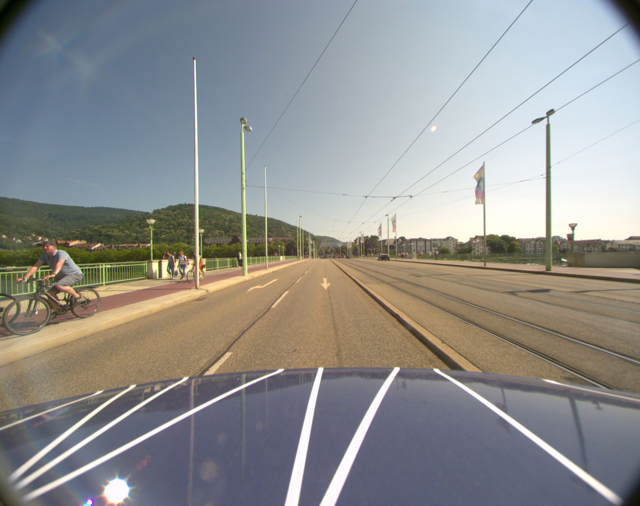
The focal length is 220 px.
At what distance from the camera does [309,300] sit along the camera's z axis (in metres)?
8.14

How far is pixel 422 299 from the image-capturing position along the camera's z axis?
7.20m

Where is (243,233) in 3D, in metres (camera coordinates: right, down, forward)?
(-5.36, -1.54, 15.50)

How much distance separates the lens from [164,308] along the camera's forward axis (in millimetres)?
6905

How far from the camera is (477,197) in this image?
68.7ft

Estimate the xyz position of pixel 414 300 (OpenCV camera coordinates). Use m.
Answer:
(3.05, 1.45, 7.33)

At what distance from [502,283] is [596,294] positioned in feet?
10.5

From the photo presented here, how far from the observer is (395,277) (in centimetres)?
1377

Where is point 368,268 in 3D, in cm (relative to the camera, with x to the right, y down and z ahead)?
(455, 123, 2182)

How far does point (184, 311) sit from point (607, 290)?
15812 millimetres

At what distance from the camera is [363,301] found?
7.65 m

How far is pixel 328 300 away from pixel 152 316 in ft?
17.3

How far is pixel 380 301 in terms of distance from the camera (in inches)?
277

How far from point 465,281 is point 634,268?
1483 cm

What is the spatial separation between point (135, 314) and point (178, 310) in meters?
1.16

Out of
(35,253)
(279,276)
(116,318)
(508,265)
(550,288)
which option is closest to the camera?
(35,253)

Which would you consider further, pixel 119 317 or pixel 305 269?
pixel 305 269

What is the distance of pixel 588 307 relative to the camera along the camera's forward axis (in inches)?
235

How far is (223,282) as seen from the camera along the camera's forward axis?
41.6 ft

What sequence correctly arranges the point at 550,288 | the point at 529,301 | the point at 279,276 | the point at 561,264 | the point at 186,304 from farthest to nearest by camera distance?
the point at 561,264 → the point at 279,276 → the point at 550,288 → the point at 186,304 → the point at 529,301

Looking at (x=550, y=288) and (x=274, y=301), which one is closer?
(x=274, y=301)

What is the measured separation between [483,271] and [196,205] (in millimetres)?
20136

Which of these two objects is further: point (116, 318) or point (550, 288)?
point (550, 288)
